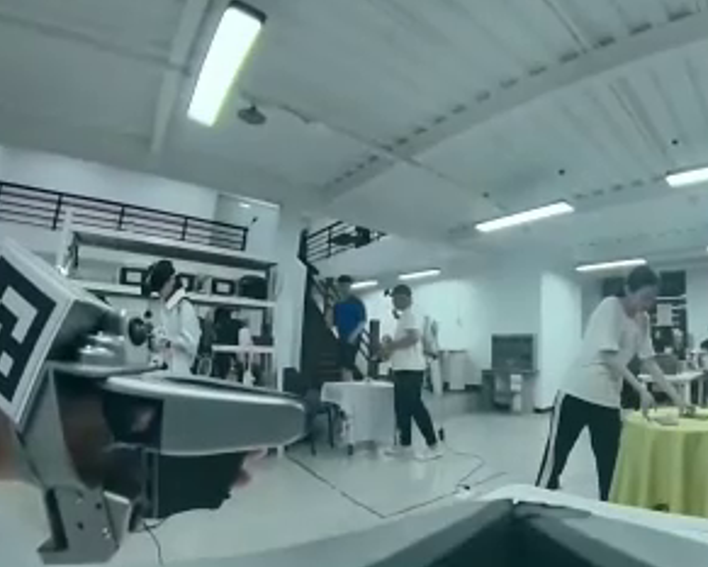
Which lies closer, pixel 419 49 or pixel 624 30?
pixel 624 30

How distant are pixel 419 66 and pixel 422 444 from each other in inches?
139.89

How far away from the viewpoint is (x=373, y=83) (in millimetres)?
2661

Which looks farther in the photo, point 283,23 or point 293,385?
point 293,385

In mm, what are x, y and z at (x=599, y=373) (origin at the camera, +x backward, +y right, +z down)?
(-1493, 1184, 451)

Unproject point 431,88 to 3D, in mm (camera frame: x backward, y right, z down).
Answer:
(-2584, 487, -1456)

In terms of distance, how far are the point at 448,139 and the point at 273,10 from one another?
1.557 meters

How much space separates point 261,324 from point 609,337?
3618 mm

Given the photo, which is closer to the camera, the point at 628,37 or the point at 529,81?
the point at 628,37

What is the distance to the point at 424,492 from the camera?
246.6cm

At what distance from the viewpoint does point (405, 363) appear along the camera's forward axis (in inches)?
141.08

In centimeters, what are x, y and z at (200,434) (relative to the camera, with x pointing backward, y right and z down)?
(-17.8, -7.7, 6.9)

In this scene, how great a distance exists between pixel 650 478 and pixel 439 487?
1744 millimetres

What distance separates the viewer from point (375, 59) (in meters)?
2.404

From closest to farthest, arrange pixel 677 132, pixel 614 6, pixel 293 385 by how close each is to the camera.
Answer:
pixel 614 6 → pixel 677 132 → pixel 293 385

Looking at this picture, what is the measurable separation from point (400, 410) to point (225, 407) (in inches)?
144.75

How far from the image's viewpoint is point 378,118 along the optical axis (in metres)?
3.097

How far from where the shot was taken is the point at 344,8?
201.2 cm

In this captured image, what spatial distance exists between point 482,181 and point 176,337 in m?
3.254

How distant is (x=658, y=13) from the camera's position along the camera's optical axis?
4.292 ft

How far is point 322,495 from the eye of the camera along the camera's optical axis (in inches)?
101.30

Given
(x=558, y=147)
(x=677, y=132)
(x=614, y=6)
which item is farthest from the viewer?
(x=558, y=147)

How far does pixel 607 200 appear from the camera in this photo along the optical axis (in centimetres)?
344.3
